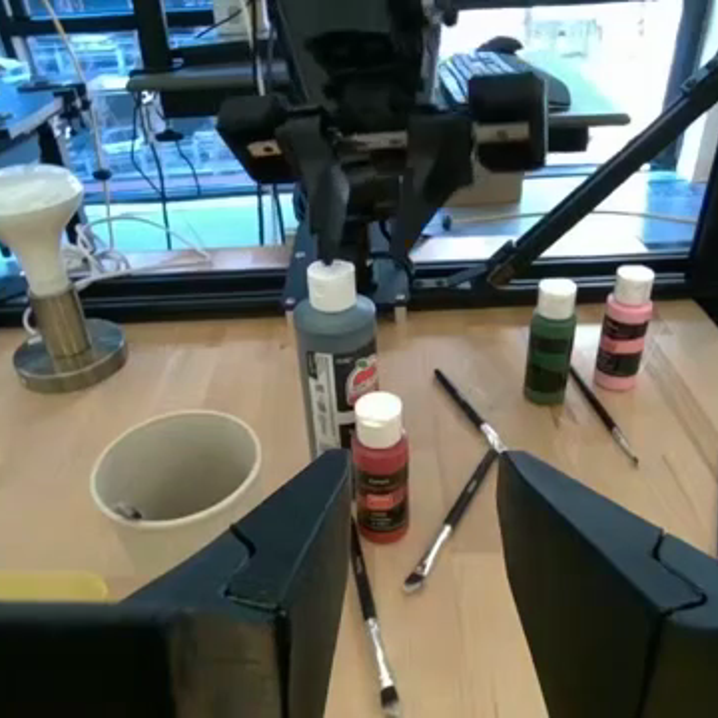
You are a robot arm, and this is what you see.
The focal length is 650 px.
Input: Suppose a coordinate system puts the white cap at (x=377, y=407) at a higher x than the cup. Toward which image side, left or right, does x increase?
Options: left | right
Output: right
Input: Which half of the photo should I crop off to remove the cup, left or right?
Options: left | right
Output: left
